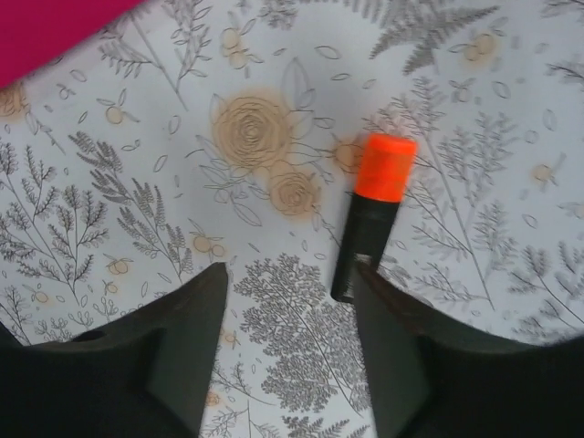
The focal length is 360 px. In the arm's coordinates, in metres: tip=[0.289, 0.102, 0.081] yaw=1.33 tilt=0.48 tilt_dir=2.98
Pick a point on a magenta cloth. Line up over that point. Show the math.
Magenta cloth: at (39, 29)
Where the gripper would land: (295, 209)
Gap right in the picture ≈ -0.121 m
Gap up in the picture ≈ 0.095 m
Picture right, in the arm's axes = (cos(yaw), sin(yaw)) = (cos(1.33), sin(1.33)) = (0.238, 0.971)
Picture up, in the arm's axes = (-sin(yaw), cos(yaw)) = (-0.971, 0.238)
Move = gap right × picture right + gap up × picture up = -0.121 × (0.238, 0.971) + 0.095 × (-0.971, 0.238) = (-0.121, -0.095) m
New position = tip + move = (0.289, 0.102) + (-0.121, -0.095) = (0.168, 0.007) m
Length of the move = √((-0.121)² + (-0.095)²) = 0.154 m
Already lined up (within 0.02 m)? 0.154 ≥ 0.02, so no
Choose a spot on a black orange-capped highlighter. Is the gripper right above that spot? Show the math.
Black orange-capped highlighter: at (388, 157)
Where the gripper would land: (295, 209)
Gap right in the picture ≈ 0.048 m
Gap up in the picture ≈ 0.035 m
Picture right, in the arm's axes = (cos(yaw), sin(yaw)) = (cos(1.33), sin(1.33)) = (0.238, 0.971)
Picture up, in the arm's axes = (-sin(yaw), cos(yaw)) = (-0.971, 0.238)
Move = gap right × picture right + gap up × picture up = 0.048 × (0.238, 0.971) + 0.035 × (-0.971, 0.238) = (-0.023, 0.055) m
New position = tip + move = (0.289, 0.102) + (-0.023, 0.055) = (0.266, 0.157) m
Length of the move = √((-0.023)² + 0.055²) = 0.060 m
Lined up (within 0.02 m)? 0.060 ≥ 0.02, so no
